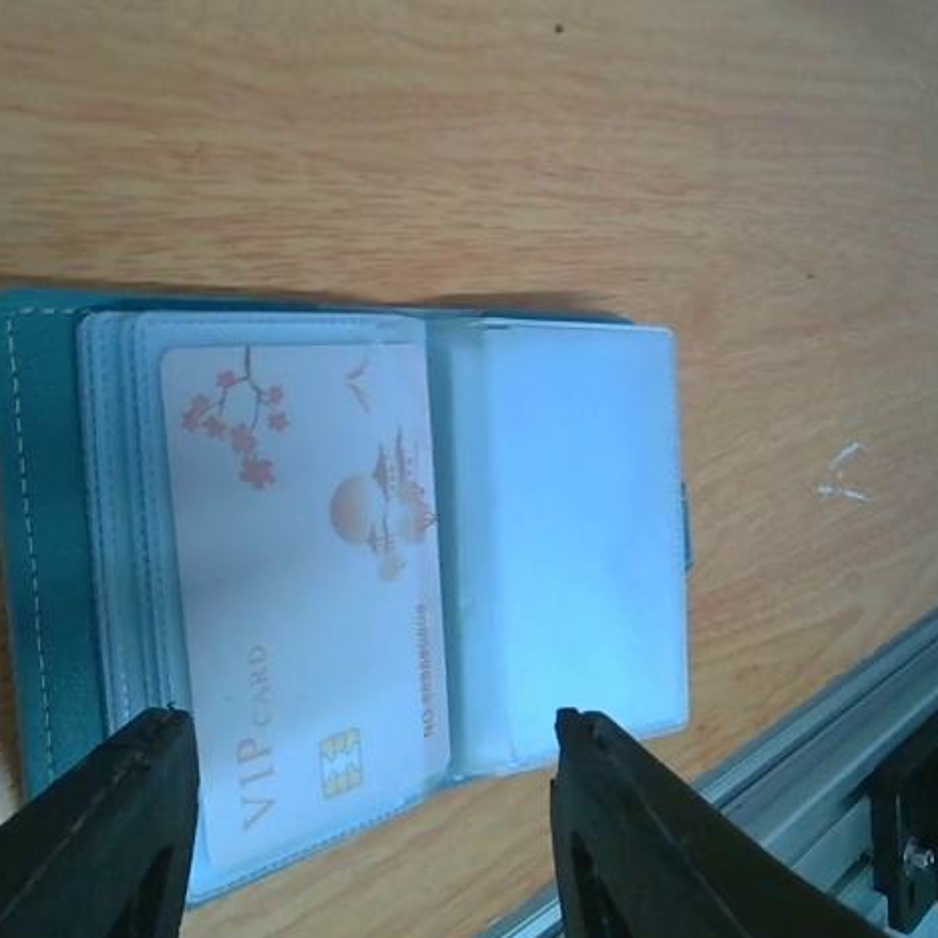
**In standard image coordinates, is the x value of the white credit card at pixel (298, 442) greater than half the image width?**
No.

**In a horizontally flipped print of this photo, which half, left or right, should you tell a friend to check for the white credit card at pixel (298, 442)?**
Right.

